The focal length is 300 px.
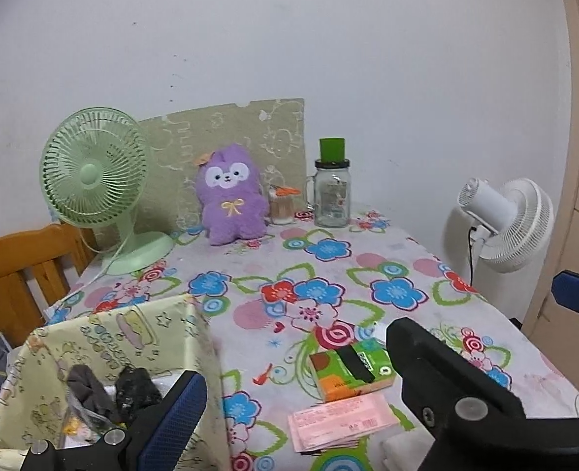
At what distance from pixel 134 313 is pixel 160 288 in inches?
9.31

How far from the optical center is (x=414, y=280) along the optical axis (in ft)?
1.404

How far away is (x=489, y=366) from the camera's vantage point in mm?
253

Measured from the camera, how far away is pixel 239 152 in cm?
66.1

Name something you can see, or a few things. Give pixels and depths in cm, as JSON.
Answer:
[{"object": "box", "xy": [120, 339], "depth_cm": 24.9}]

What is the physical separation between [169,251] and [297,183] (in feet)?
1.128

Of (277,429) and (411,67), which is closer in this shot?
(277,429)

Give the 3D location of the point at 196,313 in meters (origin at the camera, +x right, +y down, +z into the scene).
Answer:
(-0.080, 0.063, 0.243)

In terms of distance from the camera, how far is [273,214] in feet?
2.231

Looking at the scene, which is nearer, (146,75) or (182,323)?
(182,323)

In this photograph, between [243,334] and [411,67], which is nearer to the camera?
[243,334]

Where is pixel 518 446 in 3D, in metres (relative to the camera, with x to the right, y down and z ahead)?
(0.039, 0.034, 0.031)

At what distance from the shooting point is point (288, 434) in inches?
8.56

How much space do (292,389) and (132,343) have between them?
6.46 inches

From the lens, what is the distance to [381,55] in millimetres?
652

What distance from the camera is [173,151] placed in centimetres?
65.8

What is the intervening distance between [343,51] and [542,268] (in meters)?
1.193

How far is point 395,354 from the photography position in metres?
0.086
